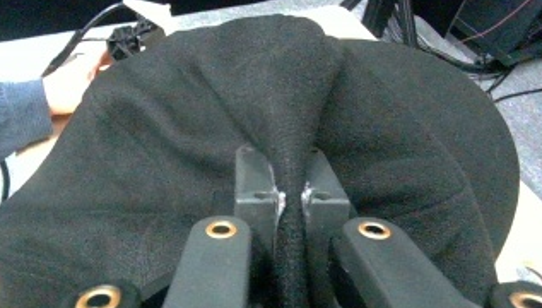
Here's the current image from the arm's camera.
Query: How far does the camera sit from pixel [248, 14] in m? Number only.
Result: 1.584
Query: Measure how far pixel [241, 192] and pixel [149, 28] are from each other. Measure in m. Number only.
Result: 0.426
Query: Using depth, how far is pixel [33, 105] from pixel [248, 14] in m? Number only.
Result: 1.286
Query: Could you estimate how far pixel [241, 192] is from the camera in m? Number only.
Result: 0.084
Query: Along the viewing direction, how far away is pixel [0, 72] in m? Number only.
Result: 1.217
Query: How much is the distance from pixel [525, 230] to pixel [0, 72] in m? Number only.
Result: 1.503
Query: hey which is further back, pixel [419, 12] or pixel [149, 28]
Result: pixel [419, 12]
